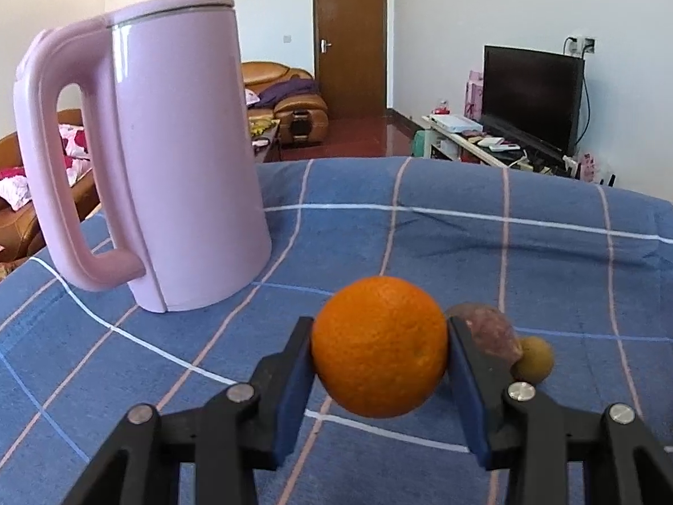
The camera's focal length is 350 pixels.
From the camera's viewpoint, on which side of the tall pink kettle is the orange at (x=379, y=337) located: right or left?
right
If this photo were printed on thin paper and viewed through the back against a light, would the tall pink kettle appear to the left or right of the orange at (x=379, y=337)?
right
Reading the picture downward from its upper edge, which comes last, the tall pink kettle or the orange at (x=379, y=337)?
the orange
